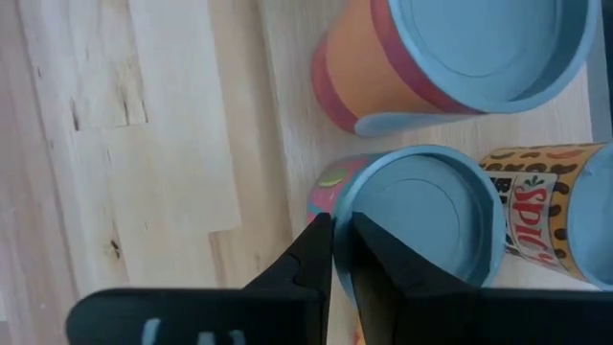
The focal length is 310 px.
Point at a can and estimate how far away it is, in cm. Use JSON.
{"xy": [552, 180], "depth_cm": 13.3}
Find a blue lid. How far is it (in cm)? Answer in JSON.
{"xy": [499, 51], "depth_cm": 8.9}
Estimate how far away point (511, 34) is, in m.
0.090
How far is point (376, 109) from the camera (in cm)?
11.4
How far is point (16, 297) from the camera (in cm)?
16.9
